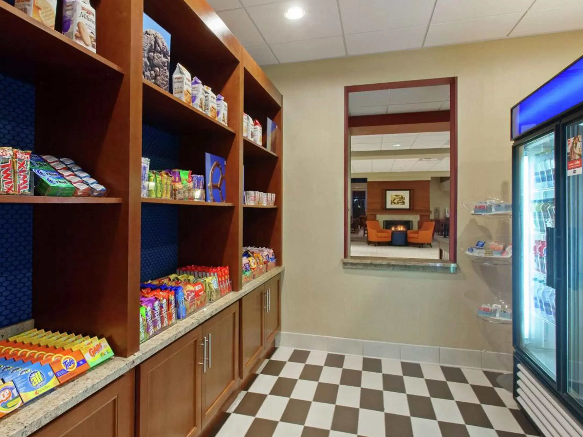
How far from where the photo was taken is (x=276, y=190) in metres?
3.80

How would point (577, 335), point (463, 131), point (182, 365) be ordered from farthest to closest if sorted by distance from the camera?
1. point (463, 131)
2. point (577, 335)
3. point (182, 365)

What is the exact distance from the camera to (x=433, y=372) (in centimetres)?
338

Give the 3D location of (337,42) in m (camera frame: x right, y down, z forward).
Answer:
(0.42, -1.67, 3.40)

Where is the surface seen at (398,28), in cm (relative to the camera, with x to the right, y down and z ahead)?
(91, -166, 318)

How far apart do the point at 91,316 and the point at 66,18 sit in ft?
3.97

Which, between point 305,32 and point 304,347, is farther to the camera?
point 304,347

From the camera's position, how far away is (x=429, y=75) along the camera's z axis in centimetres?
363

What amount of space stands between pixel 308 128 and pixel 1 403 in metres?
3.43

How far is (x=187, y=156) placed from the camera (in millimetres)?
2733

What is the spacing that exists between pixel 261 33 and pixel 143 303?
2.62 m

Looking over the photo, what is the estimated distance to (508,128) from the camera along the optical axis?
3493 millimetres

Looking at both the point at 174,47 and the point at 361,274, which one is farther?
the point at 361,274

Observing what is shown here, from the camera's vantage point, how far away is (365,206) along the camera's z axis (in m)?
17.0

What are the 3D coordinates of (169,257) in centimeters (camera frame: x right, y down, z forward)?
(-96, 31, 267)

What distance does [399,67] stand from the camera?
368 cm

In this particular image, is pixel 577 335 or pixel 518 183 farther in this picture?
pixel 518 183

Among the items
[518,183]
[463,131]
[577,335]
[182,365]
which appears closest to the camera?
[182,365]

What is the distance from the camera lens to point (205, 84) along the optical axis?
2.69m

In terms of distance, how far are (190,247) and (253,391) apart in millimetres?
1281

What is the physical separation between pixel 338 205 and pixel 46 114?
2.80m

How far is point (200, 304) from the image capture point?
7.07ft

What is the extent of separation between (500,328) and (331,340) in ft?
5.17
